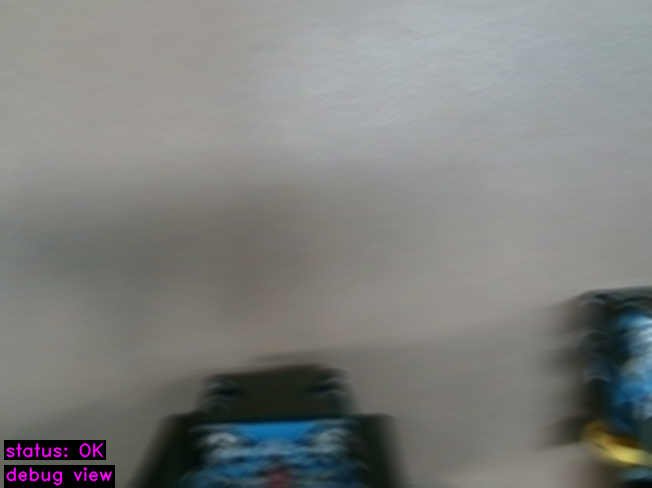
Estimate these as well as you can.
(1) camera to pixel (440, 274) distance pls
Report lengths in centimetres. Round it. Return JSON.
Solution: {"estimate_cm": 17}
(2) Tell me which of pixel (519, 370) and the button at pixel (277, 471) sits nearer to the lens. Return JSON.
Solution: {"estimate": "button at pixel (277, 471)"}
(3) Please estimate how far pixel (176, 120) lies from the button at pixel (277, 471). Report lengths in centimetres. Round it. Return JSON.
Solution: {"estimate_cm": 9}
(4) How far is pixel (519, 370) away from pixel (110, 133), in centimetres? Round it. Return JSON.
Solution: {"estimate_cm": 12}
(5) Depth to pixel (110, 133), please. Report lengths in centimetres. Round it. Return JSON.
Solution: {"estimate_cm": 17}
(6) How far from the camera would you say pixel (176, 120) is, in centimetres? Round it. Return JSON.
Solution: {"estimate_cm": 17}
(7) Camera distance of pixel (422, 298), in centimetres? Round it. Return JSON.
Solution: {"estimate_cm": 17}
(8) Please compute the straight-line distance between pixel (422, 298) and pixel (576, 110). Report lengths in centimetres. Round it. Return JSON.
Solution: {"estimate_cm": 6}
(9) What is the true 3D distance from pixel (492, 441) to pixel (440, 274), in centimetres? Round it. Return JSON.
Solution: {"estimate_cm": 5}
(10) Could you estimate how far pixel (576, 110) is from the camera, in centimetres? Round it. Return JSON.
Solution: {"estimate_cm": 17}
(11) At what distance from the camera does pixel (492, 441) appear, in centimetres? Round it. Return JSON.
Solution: {"estimate_cm": 18}
